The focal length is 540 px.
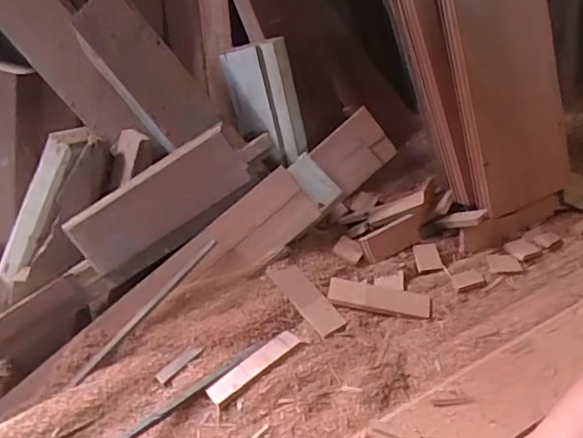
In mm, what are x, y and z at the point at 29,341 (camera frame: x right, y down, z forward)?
(-463, 215, 968)

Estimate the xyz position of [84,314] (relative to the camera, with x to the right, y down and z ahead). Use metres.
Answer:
(-0.365, 0.169, 0.966)

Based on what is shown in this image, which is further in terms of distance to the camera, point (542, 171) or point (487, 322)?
point (542, 171)

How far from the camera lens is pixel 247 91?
41.46 inches

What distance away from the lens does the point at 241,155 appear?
2.979 feet

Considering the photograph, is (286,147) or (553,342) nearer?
(553,342)

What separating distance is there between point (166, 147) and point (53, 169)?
0.684ft

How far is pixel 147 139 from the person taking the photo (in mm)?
948

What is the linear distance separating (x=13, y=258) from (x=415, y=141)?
33.32 inches

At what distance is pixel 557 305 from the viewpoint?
81.2 cm

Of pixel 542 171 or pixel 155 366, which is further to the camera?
pixel 542 171

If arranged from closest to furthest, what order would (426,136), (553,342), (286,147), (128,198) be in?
1. (553,342)
2. (128,198)
3. (286,147)
4. (426,136)

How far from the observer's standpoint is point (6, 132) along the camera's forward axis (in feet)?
3.48

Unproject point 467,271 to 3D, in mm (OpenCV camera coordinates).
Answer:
(291, 87, 893)

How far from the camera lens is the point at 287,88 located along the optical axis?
1.08 meters

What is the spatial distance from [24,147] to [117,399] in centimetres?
55.3

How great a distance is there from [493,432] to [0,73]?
1018 mm

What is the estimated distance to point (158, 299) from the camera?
0.92 metres

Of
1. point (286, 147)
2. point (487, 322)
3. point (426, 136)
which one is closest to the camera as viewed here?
point (487, 322)

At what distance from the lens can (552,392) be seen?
658 millimetres

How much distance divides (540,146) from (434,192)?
39.8 centimetres

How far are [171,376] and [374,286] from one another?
34.7 centimetres

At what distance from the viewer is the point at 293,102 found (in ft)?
3.67
